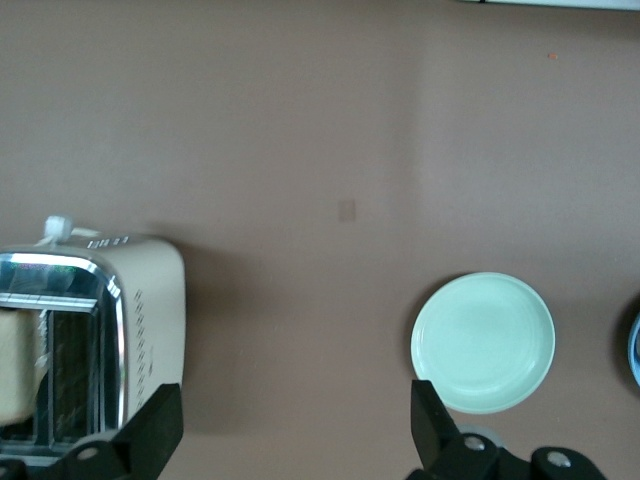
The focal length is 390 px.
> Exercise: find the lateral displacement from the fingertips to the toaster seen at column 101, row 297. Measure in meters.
left: 0.199 meters
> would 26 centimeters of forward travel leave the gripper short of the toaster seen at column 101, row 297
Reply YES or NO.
NO
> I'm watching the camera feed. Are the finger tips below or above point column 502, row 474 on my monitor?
above
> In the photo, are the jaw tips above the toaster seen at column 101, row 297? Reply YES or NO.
NO
